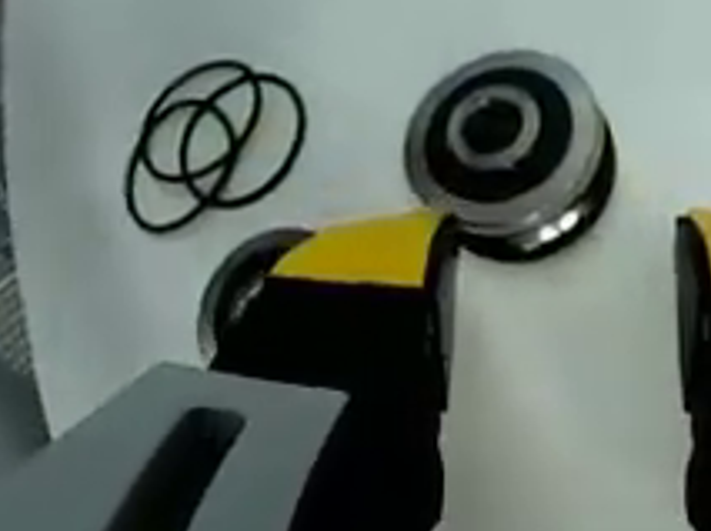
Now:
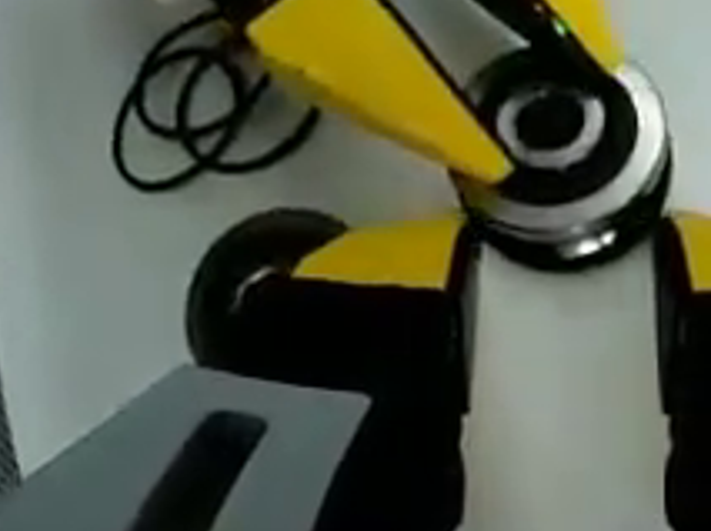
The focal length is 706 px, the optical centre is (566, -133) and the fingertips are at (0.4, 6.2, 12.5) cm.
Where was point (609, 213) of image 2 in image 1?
[561, 201]
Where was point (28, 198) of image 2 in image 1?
[54, 254]
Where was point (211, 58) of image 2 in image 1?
[205, 106]
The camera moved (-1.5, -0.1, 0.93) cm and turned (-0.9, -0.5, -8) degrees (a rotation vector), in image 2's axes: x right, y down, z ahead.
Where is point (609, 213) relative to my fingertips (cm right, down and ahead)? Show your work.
Same point in image 1: (561, 201)
Lens distortion: too large to triangulate
Depth by eye ≈ 10.9 cm
Right of the camera ≈ 0.7 cm
Down from the camera ≈ 5.8 cm
From the fingertips = (right, down, depth) − fingertips = (0.7, 5.8, 10.9) − (0.4, 6.2, 12.5) = (0.3, -0.4, -1.6) cm
Is that point where the fingertips would close? yes
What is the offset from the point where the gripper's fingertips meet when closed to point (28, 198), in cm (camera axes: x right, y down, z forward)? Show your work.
Same point in image 1: (54, 254)
Lens distortion: too large to triangulate
Depth by eye ≈ 13.4 cm
Right of the camera ≈ -14.6 cm
Down from the camera ≈ 9.0 cm
From the fingertips = (right, down, depth) − fingertips = (-14.6, 9.0, 13.4) − (0.4, 6.2, 12.5) = (-15.0, 2.8, 0.9) cm
Is that point where the fingertips would close? no
